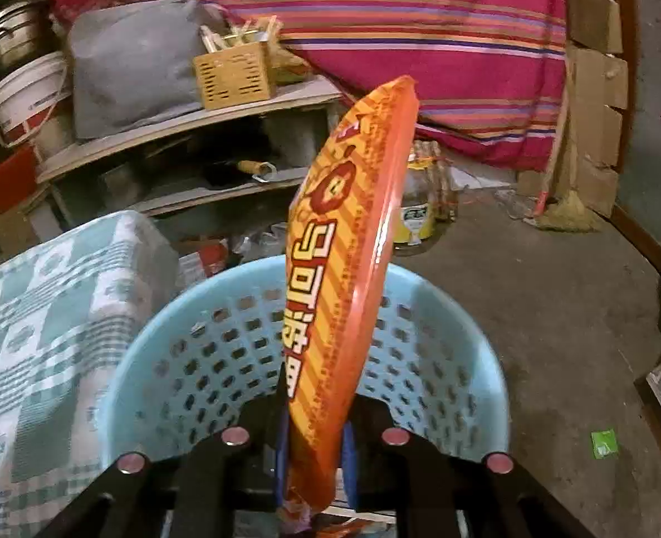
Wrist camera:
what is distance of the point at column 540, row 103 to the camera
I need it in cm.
103.2 cm

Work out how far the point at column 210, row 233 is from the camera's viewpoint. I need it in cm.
100.5 cm

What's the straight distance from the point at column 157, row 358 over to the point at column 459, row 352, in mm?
213 mm

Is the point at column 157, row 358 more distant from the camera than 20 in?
no

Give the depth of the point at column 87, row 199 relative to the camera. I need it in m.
0.757 m

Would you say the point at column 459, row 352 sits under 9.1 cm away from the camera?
no

